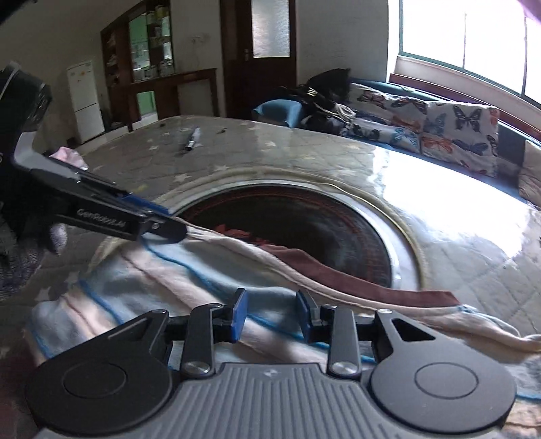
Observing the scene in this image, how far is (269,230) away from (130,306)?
0.484 feet

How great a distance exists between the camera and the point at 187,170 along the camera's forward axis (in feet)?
1.187

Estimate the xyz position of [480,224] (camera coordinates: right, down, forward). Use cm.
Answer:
(27.8, -1.3, 24.4)

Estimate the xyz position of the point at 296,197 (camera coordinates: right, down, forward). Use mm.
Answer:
(32, -44, 295)

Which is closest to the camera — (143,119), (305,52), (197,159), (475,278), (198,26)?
(475,278)

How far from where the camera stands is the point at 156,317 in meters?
0.082

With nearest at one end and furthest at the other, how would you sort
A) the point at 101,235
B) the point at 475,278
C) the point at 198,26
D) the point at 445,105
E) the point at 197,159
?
the point at 475,278 < the point at 101,235 < the point at 197,159 < the point at 445,105 < the point at 198,26

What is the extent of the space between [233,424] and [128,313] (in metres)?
0.152

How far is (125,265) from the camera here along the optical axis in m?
0.181

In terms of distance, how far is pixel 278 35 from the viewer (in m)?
2.001

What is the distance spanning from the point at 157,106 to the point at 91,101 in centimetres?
163.5

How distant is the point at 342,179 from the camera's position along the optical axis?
0.324m

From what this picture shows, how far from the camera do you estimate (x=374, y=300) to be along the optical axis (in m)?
0.167

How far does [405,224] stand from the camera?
24.8 cm

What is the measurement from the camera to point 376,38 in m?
1.332

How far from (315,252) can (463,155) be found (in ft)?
5.370

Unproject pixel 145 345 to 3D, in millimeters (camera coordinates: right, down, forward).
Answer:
(-35, 32, 61)

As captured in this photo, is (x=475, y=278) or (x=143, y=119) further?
(x=143, y=119)

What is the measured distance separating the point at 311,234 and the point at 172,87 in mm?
3186

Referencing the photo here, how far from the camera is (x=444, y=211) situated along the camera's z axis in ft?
0.877

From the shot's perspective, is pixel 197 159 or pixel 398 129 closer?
pixel 197 159

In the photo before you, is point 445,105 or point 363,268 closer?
point 363,268

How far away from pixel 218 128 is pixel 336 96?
1.387m
